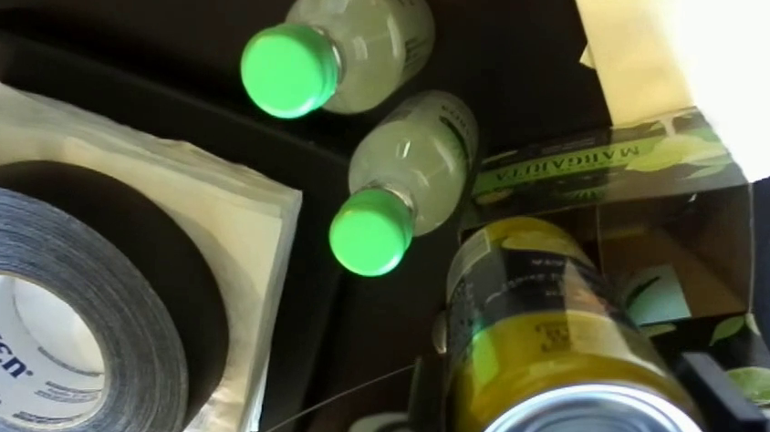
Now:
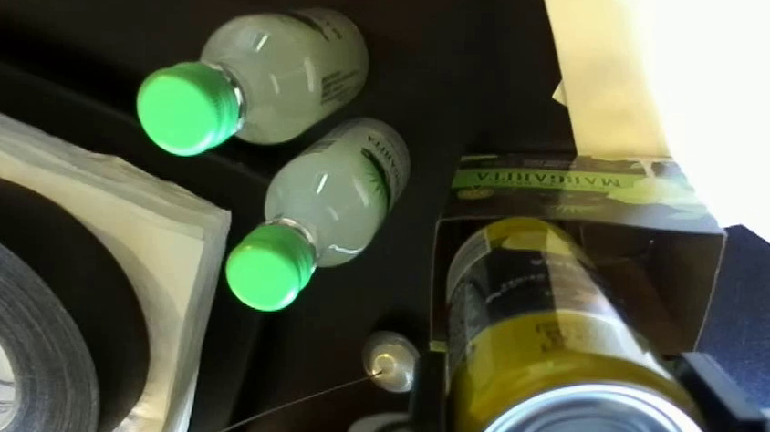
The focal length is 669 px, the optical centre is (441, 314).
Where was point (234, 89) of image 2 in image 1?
[333, 50]
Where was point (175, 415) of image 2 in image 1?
[251, 399]
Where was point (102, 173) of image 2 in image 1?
[175, 158]
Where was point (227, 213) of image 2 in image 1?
[299, 193]
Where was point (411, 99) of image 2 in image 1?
[478, 68]
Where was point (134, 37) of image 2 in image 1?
[197, 22]
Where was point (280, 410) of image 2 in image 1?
[348, 394]
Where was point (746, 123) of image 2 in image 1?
out of view
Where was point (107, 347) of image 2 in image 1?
[192, 329]
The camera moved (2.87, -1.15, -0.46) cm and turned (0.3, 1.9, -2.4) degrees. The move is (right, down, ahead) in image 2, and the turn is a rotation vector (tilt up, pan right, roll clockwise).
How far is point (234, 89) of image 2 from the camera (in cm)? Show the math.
Same point in image 1: (333, 50)
Lens distortion: small
Without the rotation = (333, 50) rotated by (-0.3, -1.9, 2.4) degrees = (322, 48)
Parallax in x = 322 - 234 = 88 px
Pixels from centre = 322 - 441 = -119 px
Depth = (focal length * move right - pixels from centre * move ahead) / parallax = (669 * 2.87 - (-119) * (-0.46)) / 88 = (1920.03 - 54.74) / 88 = 1865.29 / 88 = 21.2 cm
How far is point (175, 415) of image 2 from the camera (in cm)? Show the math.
Same point in image 1: (251, 399)
Lens distortion: small
Without the rotation = (251, 399) rotated by (-0.3, -1.9, 2.4) degrees = (223, 395)
Parallax in x = 223 - 175 = 48 px
Pixels from centre = 223 - 441 = -218 px
Depth = (focal length * move right - pixels from centre * move ahead) / parallax = (669 * 2.87 - (-218) * (-0.46)) / 48 = (1920.03 - 100.28) / 48 = 1819.75 / 48 = 37.9 cm
